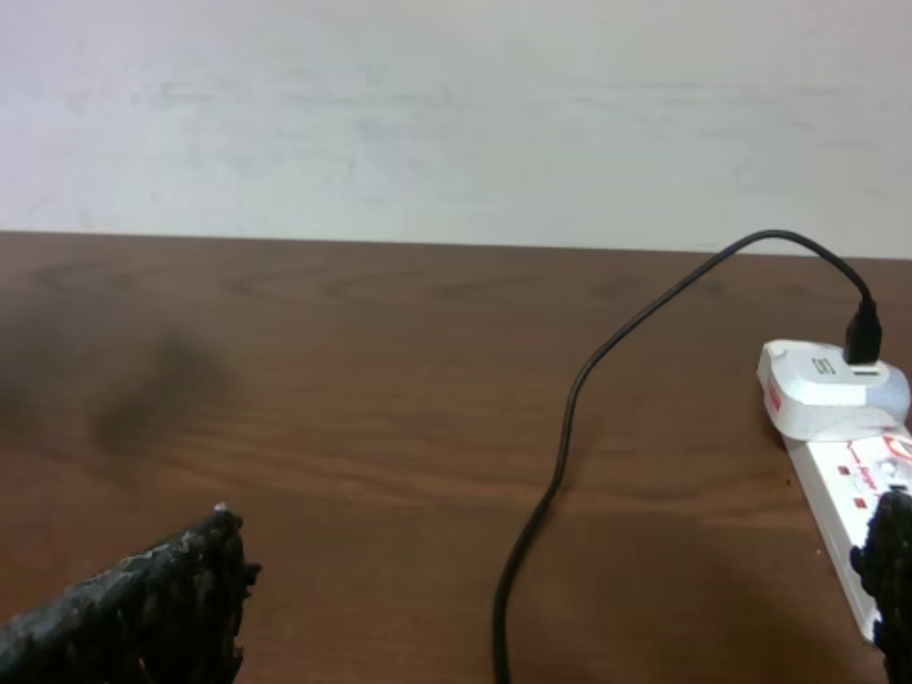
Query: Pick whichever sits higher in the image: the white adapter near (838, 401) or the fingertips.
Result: The white adapter near (838, 401)
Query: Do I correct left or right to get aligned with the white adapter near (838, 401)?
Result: Right
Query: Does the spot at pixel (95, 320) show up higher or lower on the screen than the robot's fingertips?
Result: Higher
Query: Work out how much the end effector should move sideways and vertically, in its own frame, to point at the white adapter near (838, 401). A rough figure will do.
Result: 15 cm to the right, 9 cm down
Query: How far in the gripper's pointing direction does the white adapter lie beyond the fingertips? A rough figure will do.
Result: 20 cm
